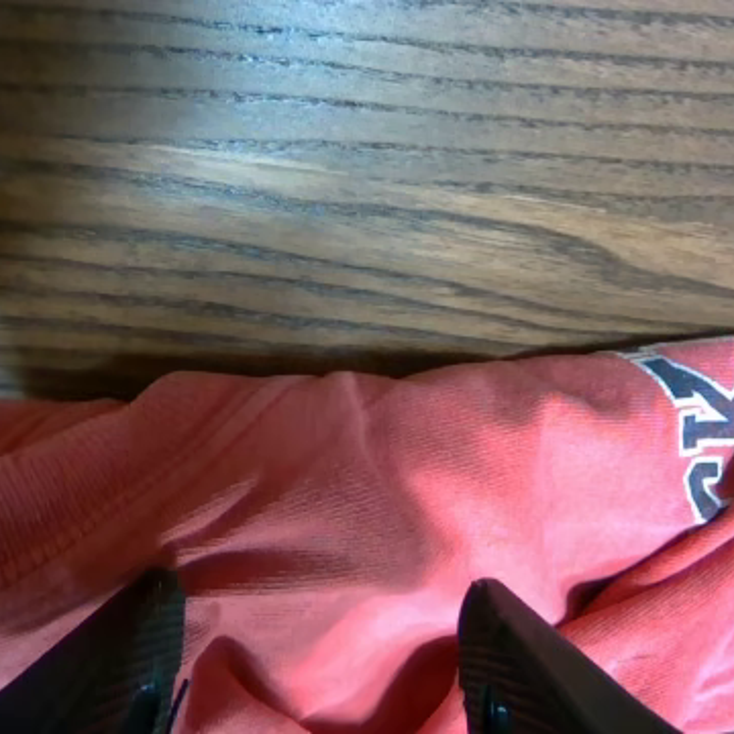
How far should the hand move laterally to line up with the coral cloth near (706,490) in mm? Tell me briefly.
Maybe 86 millimeters right.
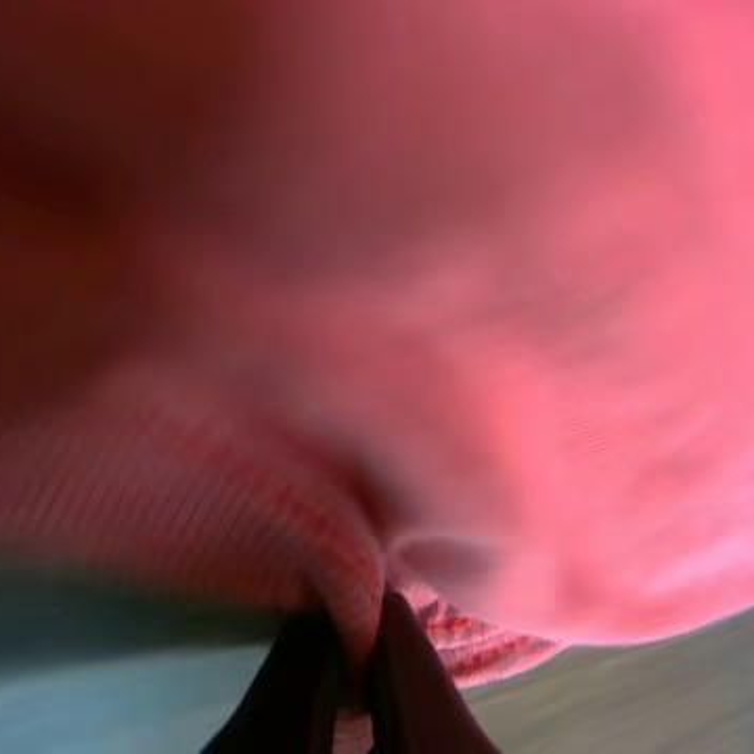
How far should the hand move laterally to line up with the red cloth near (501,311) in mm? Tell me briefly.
Maybe 19 millimeters right.
